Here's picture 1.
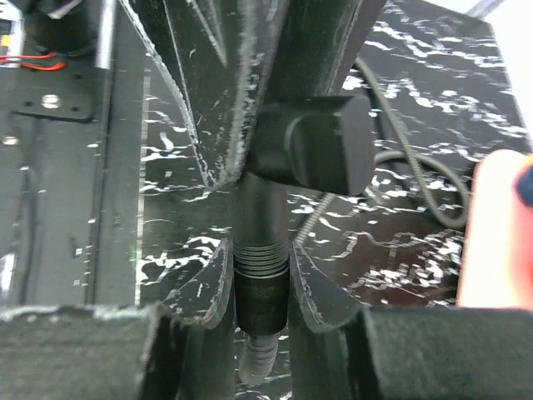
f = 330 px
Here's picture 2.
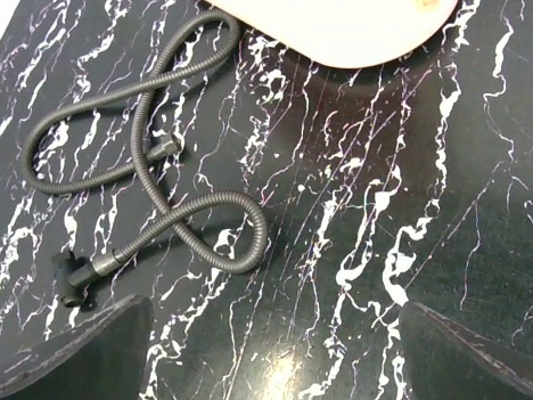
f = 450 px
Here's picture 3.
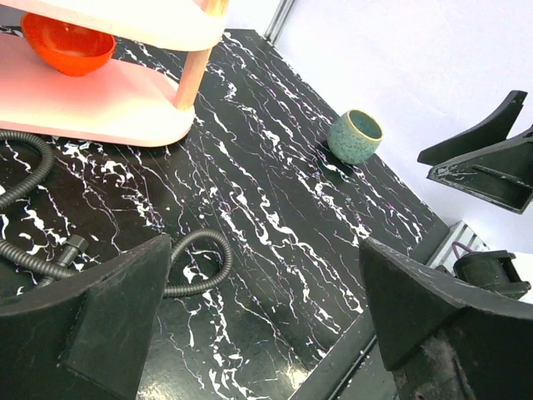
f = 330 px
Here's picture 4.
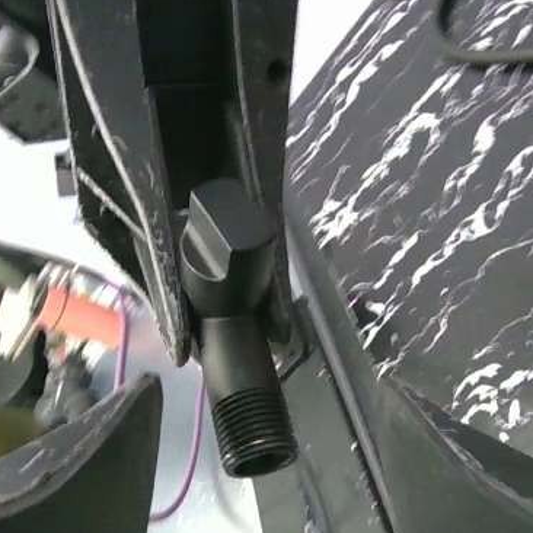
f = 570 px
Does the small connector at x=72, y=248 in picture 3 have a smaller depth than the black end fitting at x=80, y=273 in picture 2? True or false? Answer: true
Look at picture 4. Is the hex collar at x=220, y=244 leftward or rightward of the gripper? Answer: left
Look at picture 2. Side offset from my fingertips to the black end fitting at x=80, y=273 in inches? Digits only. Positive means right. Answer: -8.2
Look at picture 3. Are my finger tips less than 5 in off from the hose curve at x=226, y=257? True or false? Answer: false
